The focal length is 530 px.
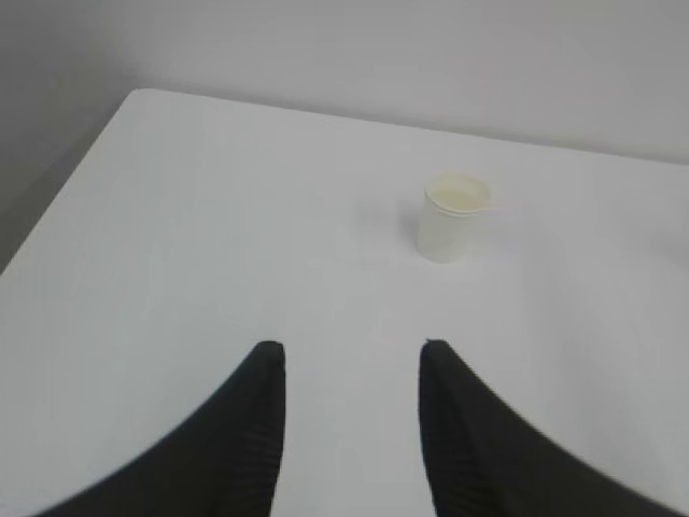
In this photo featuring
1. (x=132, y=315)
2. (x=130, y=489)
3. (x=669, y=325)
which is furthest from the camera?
(x=669, y=325)

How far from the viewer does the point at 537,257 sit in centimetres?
62.5

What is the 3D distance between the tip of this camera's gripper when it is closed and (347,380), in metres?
0.362

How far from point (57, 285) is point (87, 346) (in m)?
0.082

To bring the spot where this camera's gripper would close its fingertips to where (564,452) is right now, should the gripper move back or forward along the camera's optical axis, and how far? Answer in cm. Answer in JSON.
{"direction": "back", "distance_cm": 4.6}

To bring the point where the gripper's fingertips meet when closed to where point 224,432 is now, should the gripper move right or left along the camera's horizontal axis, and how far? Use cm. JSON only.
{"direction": "left", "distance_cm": 2.1}

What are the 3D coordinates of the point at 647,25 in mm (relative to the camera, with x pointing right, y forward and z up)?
(397, 700, 283)

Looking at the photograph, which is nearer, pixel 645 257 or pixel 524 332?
pixel 524 332

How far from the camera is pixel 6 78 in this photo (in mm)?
810

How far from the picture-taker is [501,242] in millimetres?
636

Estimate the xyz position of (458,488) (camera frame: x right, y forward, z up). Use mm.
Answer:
(19, 88, -41)

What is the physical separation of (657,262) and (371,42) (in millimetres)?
467

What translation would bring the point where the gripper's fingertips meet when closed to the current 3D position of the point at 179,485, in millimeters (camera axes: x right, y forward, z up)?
(-23, -53, 1)

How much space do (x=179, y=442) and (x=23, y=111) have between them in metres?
0.944

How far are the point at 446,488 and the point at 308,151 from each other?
0.654m

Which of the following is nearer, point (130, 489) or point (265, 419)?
point (130, 489)

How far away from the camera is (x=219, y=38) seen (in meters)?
0.765

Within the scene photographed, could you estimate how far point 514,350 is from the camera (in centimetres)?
51.9

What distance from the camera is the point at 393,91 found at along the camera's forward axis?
2.623 ft

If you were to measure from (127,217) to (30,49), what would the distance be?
0.387 meters

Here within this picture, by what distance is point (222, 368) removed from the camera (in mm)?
464

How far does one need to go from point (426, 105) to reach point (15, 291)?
1.943 feet

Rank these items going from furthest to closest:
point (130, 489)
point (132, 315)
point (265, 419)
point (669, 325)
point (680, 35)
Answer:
point (680, 35), point (669, 325), point (132, 315), point (265, 419), point (130, 489)

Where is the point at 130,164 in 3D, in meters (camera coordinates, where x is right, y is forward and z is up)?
(-0.263, 0.655, 0.094)

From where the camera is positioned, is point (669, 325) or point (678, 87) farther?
point (678, 87)

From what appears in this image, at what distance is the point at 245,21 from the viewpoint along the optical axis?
2.437ft

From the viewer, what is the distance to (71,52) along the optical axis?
0.785 meters
